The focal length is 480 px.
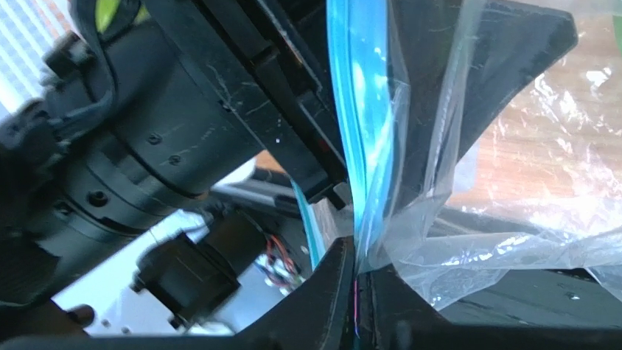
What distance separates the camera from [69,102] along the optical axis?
0.529 ft

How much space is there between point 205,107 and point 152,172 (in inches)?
1.16

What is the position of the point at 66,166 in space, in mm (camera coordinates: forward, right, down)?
(163, -79, -3)

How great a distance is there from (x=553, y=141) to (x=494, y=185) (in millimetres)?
46

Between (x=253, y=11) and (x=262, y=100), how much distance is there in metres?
0.03

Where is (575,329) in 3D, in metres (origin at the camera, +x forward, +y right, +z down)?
(0.032, 0.019, 0.011)

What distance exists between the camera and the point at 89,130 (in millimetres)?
159

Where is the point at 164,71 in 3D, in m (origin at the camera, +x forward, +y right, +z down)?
(0.151, -0.044, -0.032)

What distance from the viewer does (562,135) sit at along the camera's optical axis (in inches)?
10.29

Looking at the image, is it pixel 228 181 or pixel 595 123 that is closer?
pixel 595 123

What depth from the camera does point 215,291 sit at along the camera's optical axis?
47.0 cm

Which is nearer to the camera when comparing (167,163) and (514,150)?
(167,163)

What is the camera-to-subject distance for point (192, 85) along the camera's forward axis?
0.15 metres

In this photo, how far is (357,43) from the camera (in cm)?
12.6

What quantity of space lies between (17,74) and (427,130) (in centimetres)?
48.6

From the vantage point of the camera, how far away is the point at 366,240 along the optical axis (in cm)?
12.6

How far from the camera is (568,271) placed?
31.2cm

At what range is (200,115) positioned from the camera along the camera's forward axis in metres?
0.15

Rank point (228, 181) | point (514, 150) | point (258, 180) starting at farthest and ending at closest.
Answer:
point (228, 181)
point (258, 180)
point (514, 150)

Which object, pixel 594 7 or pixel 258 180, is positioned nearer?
pixel 594 7

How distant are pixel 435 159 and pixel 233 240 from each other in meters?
0.39

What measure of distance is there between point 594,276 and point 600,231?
45 mm

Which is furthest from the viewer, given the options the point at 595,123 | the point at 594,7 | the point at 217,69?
the point at 595,123
